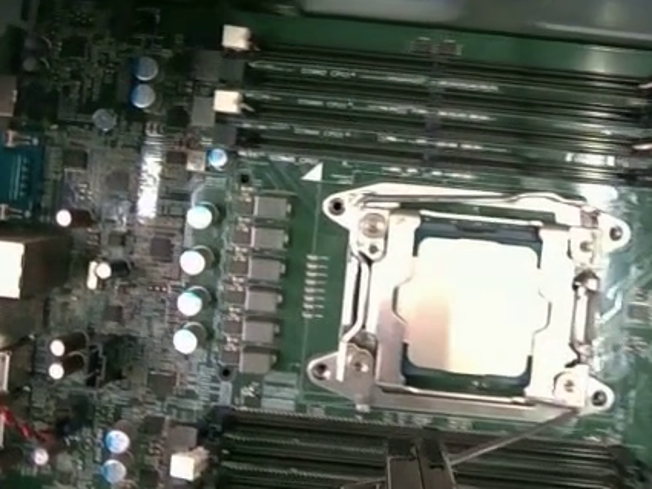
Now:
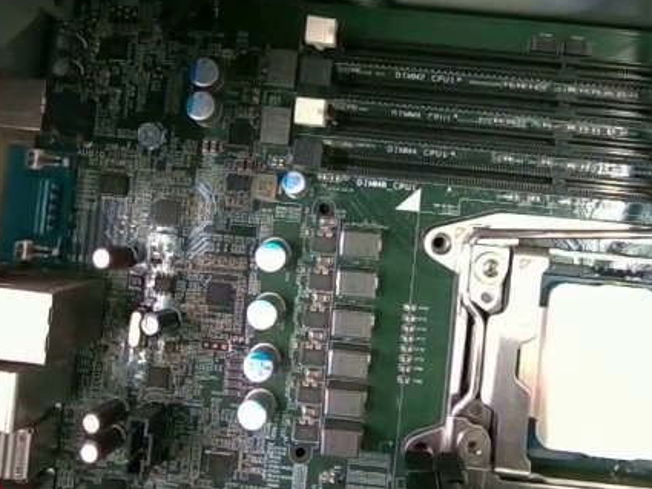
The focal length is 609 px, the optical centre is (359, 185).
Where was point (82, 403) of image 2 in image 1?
[51, 335]
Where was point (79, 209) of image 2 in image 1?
[46, 179]
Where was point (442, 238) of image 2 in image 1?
[338, 202]
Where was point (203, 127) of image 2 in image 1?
[146, 113]
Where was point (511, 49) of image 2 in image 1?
[395, 50]
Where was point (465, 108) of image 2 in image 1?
[357, 97]
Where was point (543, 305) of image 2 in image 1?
[415, 255]
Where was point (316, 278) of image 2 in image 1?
[238, 234]
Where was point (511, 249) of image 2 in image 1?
[391, 210]
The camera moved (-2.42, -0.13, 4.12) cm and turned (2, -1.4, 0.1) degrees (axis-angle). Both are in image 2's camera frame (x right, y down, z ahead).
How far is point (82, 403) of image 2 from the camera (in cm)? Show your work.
In image 1: (51, 335)
Lens distortion: small
Corrected for the turn = (51, 335) rotated by (-2, 1.4, -0.1) degrees = (67, 356)
Parallax in y = 356 - 403 = -47 px
Pixels from centre = 356 - 185 = 171 px
Depth = (focal length * move down - pixels from centre * move ahead) / parallax = (609 * (-0.13) - 171 * 4.12) / (-47) = (-79.17 - 704.52) / (-47) = -783.69 / (-47) = 16.7 cm
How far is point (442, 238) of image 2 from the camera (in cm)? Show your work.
In image 1: (338, 202)
Lens distortion: small
Corrected for the turn = (338, 202) rotated by (-2, 1.4, -0.1) degrees = (353, 223)
Parallax in x = 353 - 442 = -89 px
Pixels from centre = 353 - 359 = -6 px
Depth = (focal length * move right - pixels from centre * move ahead) / parallax = (609 * (-2.42) - (-6) * 4.12) / (-89) = (-1473.78 - (-24.72)) / (-89) = -1449.06 / (-89) = 16.3 cm
